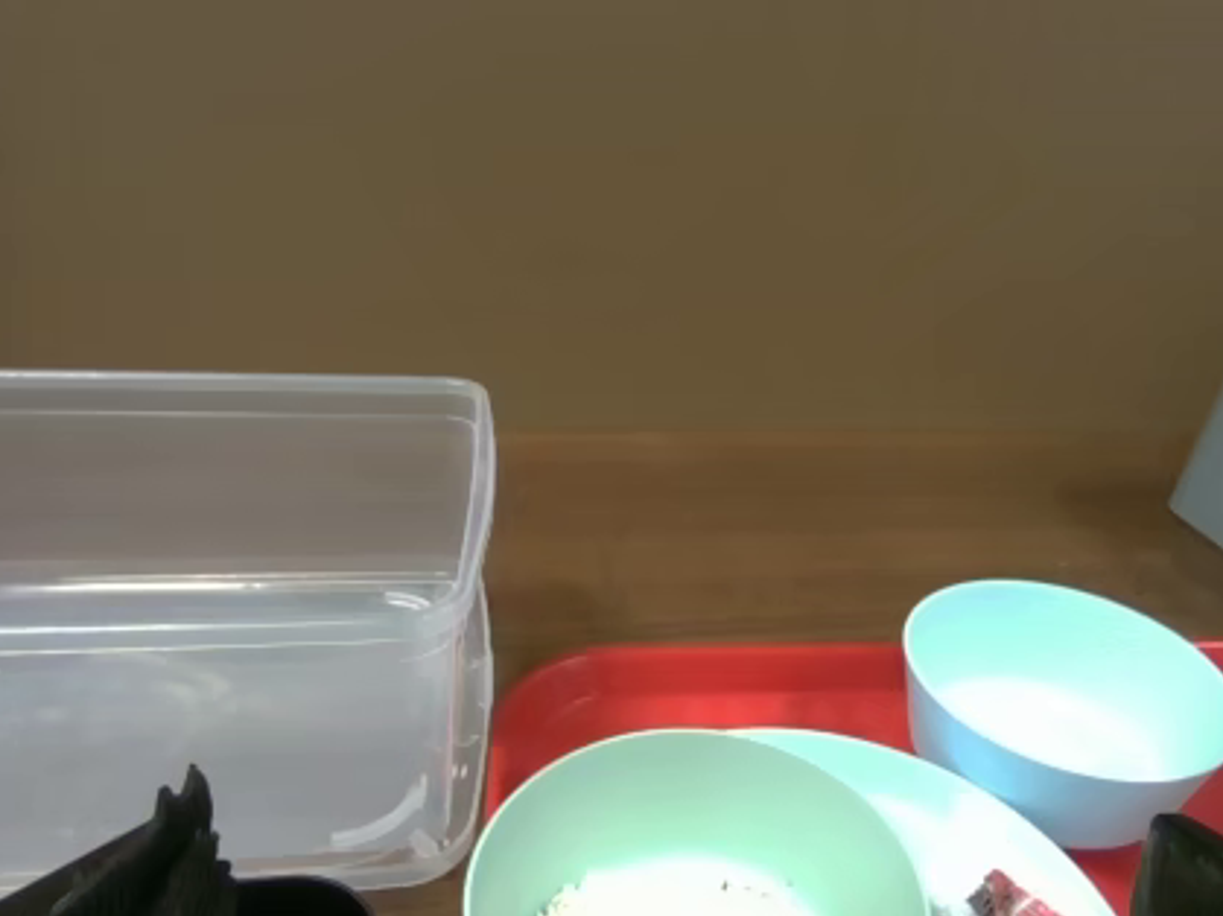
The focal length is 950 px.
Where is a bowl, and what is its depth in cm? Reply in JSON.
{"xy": [1072, 704], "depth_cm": 39.5}
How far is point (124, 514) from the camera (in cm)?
40.9
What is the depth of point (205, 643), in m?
0.245
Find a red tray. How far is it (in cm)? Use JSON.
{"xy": [631, 687], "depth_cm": 38.5}
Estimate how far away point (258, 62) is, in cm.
48.8
